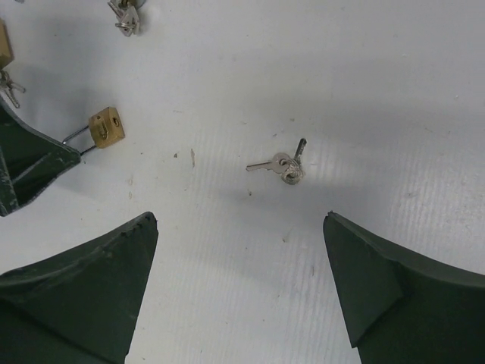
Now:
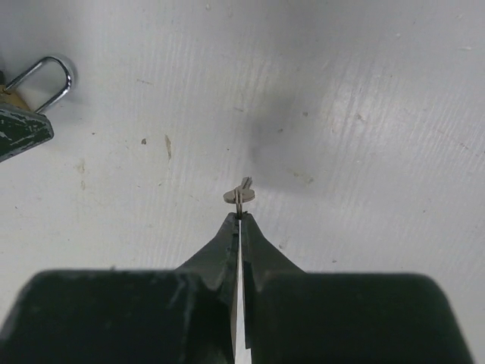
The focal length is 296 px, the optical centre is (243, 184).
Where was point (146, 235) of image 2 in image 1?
[173, 236]
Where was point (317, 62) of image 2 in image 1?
[296, 82]
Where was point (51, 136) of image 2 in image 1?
[112, 146]
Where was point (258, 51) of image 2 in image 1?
[254, 80]
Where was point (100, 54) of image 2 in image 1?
[151, 97]
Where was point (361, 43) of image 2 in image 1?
[326, 64]
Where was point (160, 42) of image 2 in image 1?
[189, 84]
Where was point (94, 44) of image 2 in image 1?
[148, 91]
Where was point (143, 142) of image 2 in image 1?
[175, 156]
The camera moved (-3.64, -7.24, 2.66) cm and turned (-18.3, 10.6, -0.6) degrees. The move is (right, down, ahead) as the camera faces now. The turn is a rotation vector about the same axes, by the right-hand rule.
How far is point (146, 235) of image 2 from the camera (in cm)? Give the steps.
In image 1: (173, 236)
Lens distortion: small
With the camera's turn undone = (173, 236) rotated by (18.3, -10.6, 0.6) degrees = (112, 140)
Parallax in y = 140 − 235 = -95 px
Pixels from centre = 140 − 184 = -44 px
Depth = (focal length × move down − pixels from centre × move ahead) ÷ parallax = (296 × (-7.24) − (-44) × 2.66) ÷ (-95) = (-2143.04 − (-117.04)) ÷ (-95) = -2026 ÷ (-95) = 21.3 cm
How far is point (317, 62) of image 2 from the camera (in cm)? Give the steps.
In image 1: (296, 82)
Lens distortion: small
With the camera's turn undone = (296, 82) rotated by (18.3, -10.6, 0.6) degrees = (247, -38)
Parallax in y = -38 − 62 = -100 px
Pixels from centre = -38 − 184 = -222 px
Depth = (focal length × move down − pixels from centre × move ahead) ÷ parallax = (296 × (-7.24) − (-222) × 2.66) ÷ (-100) = (-2143.04 − (-590.52)) ÷ (-100) = -1552.52 ÷ (-100) = 15.5 cm
